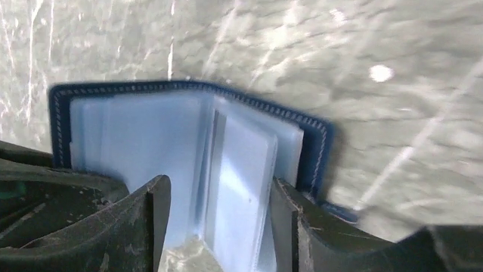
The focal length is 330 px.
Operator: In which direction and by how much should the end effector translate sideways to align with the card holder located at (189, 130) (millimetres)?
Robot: 17 millimetres to the left
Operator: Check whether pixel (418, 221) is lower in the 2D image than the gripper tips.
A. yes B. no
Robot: A. yes
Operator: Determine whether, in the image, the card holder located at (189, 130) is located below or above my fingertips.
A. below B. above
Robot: B. above
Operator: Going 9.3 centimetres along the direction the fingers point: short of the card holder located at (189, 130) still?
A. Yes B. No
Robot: B. No
